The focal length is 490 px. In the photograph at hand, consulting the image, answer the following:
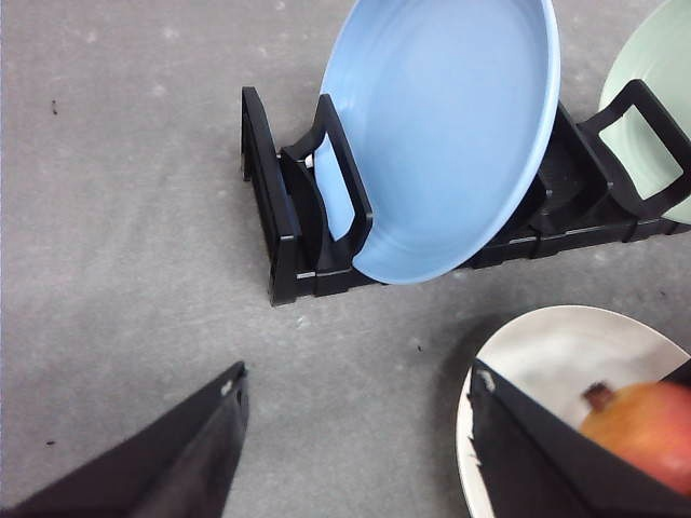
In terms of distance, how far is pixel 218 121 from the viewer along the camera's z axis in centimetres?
40.3

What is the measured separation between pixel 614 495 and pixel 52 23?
0.52m

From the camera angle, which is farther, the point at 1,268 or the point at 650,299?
the point at 650,299

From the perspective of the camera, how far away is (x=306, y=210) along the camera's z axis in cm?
34.8

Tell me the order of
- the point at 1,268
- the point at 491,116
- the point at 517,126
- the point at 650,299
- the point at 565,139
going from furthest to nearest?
the point at 650,299
the point at 565,139
the point at 1,268
the point at 491,116
the point at 517,126

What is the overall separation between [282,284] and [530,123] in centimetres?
17.1

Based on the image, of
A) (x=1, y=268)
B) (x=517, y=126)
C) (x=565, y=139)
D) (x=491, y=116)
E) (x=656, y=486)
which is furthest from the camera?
(x=565, y=139)

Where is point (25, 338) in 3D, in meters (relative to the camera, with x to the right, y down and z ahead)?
(-0.194, 0.047, 0.286)

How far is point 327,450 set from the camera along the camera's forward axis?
28.8 centimetres

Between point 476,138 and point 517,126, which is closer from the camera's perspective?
point 517,126

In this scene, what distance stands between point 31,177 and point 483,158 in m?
0.30

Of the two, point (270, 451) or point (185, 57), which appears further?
point (185, 57)

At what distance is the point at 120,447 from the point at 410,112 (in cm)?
28.3

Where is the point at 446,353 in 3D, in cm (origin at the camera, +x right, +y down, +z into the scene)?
(5.9, 6.5, 33.5)

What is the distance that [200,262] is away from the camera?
0.33 m

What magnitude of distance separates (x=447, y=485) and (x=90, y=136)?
34.8 cm

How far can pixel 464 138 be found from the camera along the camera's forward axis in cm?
28.5

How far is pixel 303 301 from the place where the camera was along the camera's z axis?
13.19 inches

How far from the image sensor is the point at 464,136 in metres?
0.28

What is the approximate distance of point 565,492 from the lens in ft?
0.25

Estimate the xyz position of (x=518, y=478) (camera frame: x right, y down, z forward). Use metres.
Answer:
(0.030, 0.042, 0.093)

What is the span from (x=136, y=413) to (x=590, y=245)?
357 millimetres

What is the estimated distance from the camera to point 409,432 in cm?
30.3
